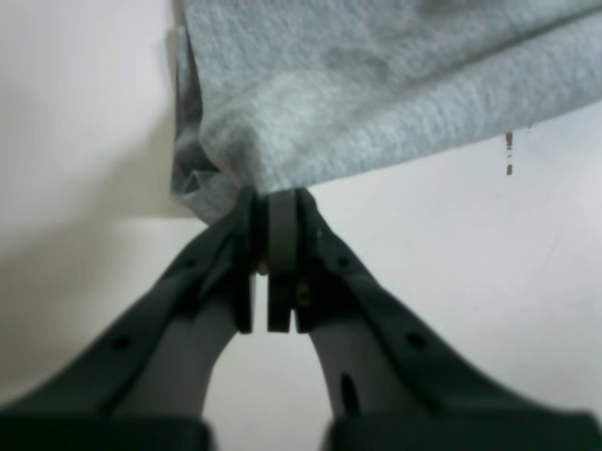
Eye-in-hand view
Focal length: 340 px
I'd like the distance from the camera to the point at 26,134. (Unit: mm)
The depth is 211 millimetres.
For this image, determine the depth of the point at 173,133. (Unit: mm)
The depth is 203 millimetres.
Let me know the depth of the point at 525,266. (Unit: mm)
About 188 millimetres.
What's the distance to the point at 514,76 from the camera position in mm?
The camera is 154 millimetres from the point at 514,76.
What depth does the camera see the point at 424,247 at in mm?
Maybe 192 millimetres.
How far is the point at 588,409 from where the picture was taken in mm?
The depth is 184 millimetres.
